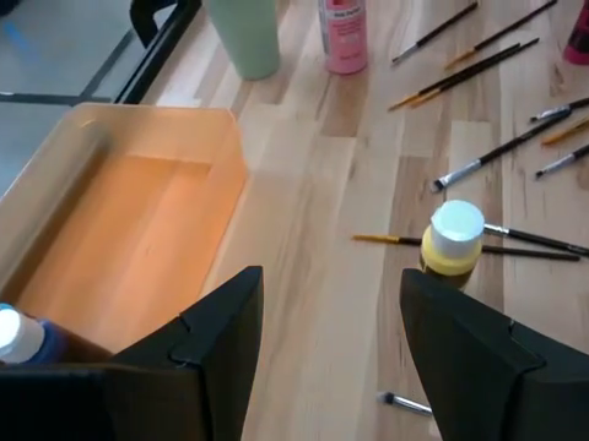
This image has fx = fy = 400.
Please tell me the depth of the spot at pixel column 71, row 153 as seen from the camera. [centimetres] 40.4
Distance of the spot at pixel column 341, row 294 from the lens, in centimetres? 30.9
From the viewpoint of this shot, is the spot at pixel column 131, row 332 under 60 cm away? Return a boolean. True
